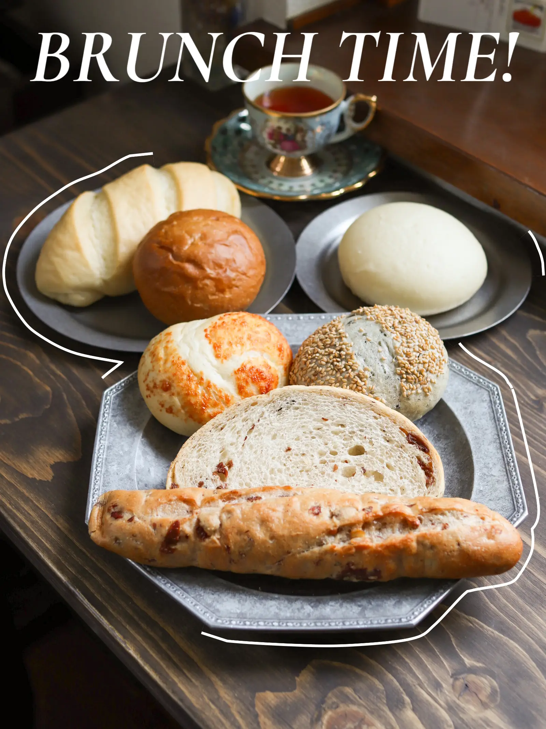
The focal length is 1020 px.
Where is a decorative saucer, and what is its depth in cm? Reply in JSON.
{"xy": [266, 184], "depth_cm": 81.7}
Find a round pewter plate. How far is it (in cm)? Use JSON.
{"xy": [130, 307], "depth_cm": 72.7}
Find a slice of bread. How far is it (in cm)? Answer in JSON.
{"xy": [311, 447], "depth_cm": 58.4}
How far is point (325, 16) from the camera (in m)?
0.900
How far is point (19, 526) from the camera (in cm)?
59.9
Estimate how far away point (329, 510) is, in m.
0.538
